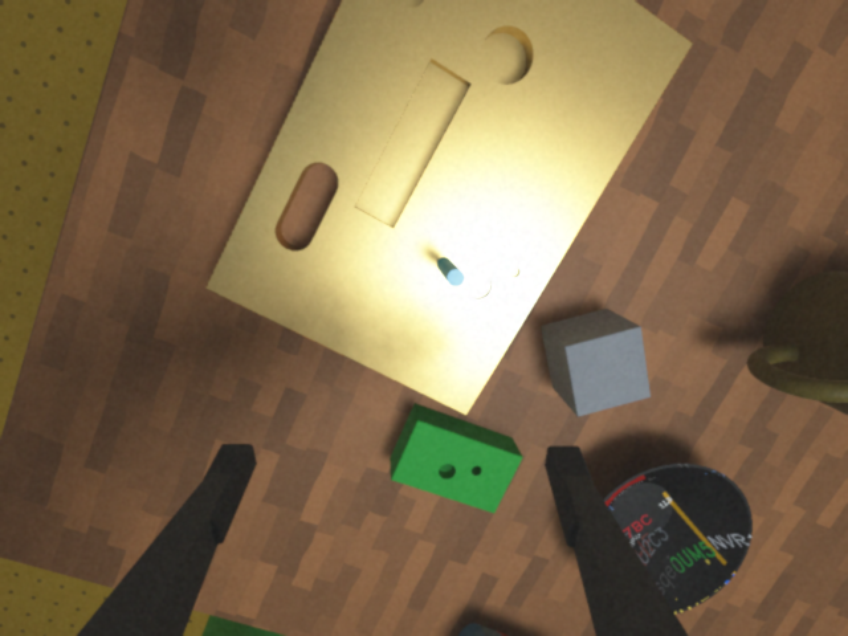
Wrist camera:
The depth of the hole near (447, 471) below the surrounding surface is 0.008 m.
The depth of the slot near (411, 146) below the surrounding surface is 0.007 m.
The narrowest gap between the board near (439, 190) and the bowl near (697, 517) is 0.089 m.
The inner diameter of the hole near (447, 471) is 0.010 m.
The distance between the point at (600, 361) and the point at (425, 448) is 0.102 m.
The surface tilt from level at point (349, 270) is 0 degrees.
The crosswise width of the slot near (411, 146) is 0.021 m.
